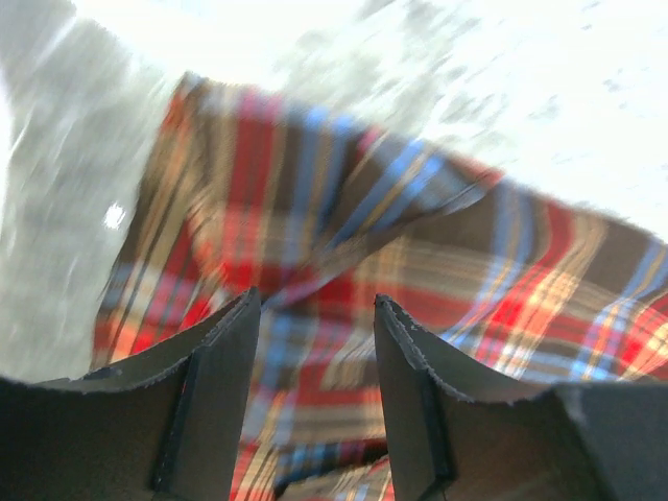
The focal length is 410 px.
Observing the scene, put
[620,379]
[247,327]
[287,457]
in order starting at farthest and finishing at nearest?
1. [620,379]
2. [287,457]
3. [247,327]

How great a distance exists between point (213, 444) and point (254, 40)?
0.523 feet

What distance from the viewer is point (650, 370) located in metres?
0.288

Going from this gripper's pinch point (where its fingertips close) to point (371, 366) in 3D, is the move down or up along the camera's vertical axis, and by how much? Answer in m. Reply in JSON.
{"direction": "down", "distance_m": 0.041}

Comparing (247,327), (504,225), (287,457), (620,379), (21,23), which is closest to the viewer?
(247,327)

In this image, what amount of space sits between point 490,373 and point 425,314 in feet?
0.422

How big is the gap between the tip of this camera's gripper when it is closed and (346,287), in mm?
48

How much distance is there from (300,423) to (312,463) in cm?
7.6

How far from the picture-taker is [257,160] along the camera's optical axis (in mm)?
178

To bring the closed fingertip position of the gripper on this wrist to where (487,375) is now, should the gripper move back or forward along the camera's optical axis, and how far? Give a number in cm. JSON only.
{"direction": "back", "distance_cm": 7.2}

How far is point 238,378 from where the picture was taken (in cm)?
12.0

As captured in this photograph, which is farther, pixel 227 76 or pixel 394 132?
pixel 394 132

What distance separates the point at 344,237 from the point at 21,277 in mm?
150

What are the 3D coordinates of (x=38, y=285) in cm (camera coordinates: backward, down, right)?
(-18.6, 1.5, -13.6)

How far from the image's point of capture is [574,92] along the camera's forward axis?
22.3cm

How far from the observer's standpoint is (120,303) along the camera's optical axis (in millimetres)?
197

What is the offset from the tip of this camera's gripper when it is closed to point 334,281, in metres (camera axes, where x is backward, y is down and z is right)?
(-0.046, -0.004, 0.007)

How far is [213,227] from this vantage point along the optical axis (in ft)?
0.589

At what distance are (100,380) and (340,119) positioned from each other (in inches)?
6.25

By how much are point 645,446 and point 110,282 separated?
20.8 centimetres

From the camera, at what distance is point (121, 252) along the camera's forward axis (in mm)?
190

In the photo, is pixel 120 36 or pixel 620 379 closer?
pixel 120 36

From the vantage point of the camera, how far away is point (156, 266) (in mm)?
195

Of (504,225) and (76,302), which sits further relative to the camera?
(504,225)

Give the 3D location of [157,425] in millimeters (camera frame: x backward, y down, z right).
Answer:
(-66, 28, -28)

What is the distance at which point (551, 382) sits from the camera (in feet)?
0.879

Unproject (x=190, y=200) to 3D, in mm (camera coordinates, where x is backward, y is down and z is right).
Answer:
(-176, -23, -61)
